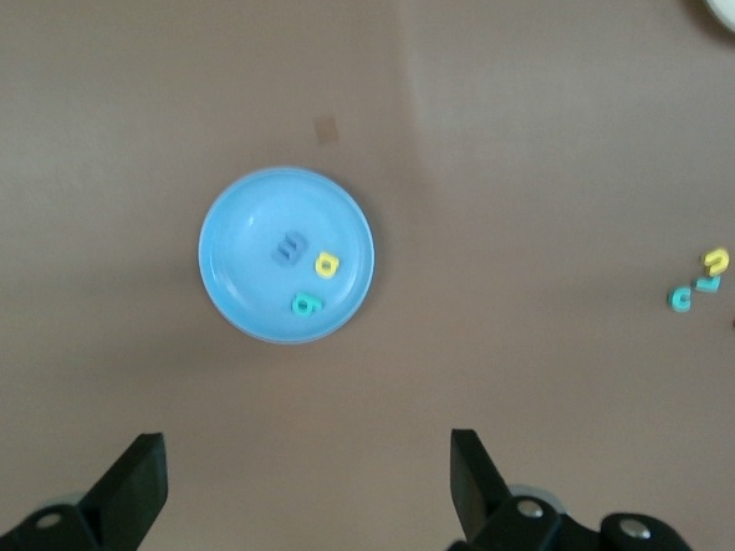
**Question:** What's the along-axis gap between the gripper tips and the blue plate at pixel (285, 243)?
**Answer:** 39.6 centimeters

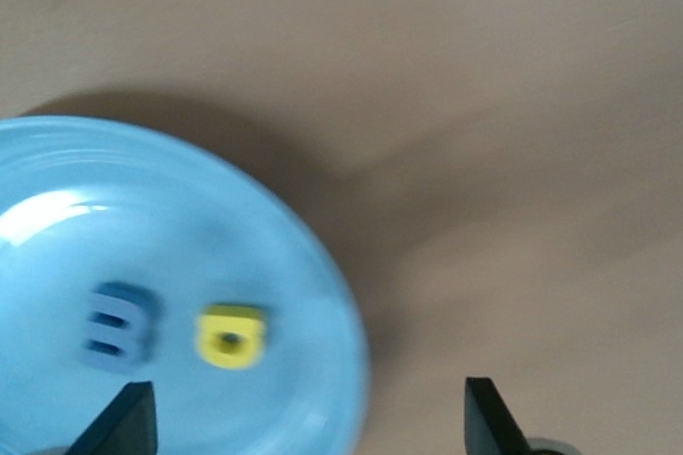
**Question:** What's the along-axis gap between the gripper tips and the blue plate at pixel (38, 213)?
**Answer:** 3.6 centimeters

